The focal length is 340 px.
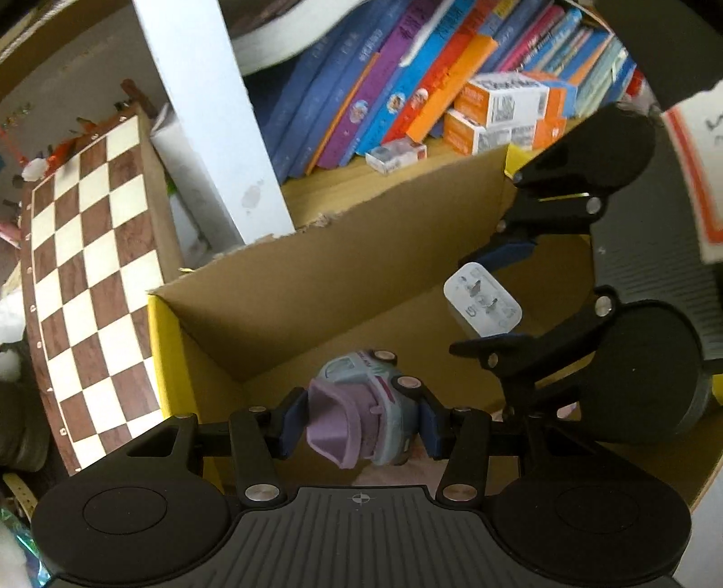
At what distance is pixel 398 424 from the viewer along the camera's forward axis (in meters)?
0.122

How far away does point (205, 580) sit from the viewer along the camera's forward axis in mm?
35

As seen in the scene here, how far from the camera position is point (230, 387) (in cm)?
20.8

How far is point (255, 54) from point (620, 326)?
0.244 m

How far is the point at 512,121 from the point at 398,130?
4.60 inches

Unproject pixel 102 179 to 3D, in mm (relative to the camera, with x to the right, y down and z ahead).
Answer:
(-191, -97, 178)

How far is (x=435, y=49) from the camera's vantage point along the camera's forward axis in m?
0.240

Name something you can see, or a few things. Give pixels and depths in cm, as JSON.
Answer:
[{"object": "open cardboard box", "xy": [289, 290], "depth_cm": 19.0}, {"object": "white furniture leg", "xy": [204, 122], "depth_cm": 15.5}, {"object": "charger", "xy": [484, 303], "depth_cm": 16.8}, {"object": "chessboard", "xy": [95, 281], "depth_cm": 17.1}]

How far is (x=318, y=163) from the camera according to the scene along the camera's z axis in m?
0.298

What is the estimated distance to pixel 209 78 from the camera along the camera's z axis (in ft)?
0.443

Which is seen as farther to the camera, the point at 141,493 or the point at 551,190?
the point at 551,190

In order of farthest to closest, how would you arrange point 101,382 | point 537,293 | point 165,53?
1. point 537,293
2. point 101,382
3. point 165,53

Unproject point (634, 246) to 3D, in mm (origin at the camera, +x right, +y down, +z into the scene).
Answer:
(89, -22, 82)

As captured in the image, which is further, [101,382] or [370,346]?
[370,346]

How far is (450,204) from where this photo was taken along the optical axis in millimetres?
199

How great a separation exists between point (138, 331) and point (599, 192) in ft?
0.799

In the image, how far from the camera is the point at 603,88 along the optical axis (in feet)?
1.071

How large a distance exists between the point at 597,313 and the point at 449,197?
12.6 cm
